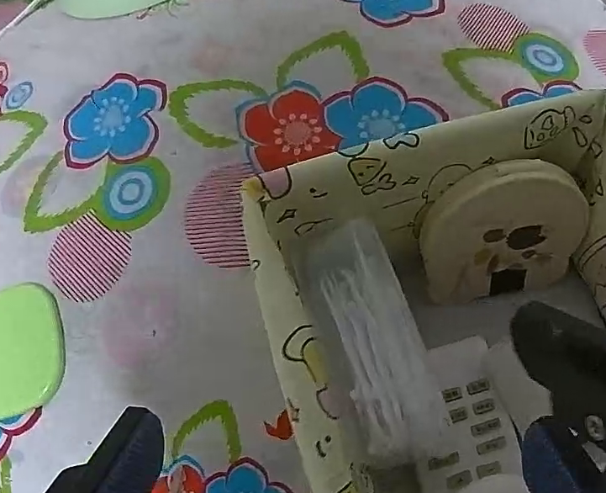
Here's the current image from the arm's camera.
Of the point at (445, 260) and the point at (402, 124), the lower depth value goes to the point at (445, 260).
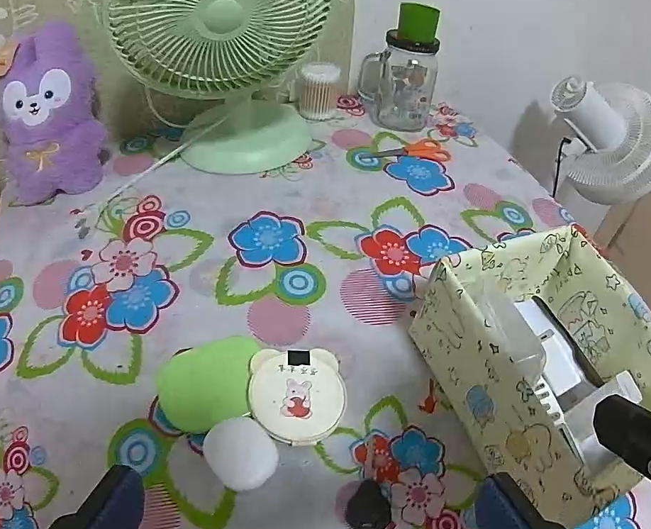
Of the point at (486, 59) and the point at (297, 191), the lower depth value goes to the point at (297, 191).
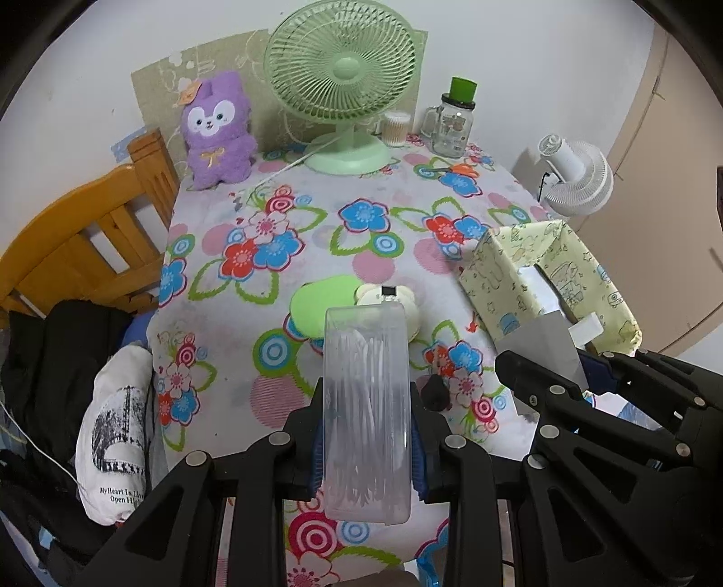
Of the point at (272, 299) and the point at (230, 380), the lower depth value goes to the point at (230, 380).
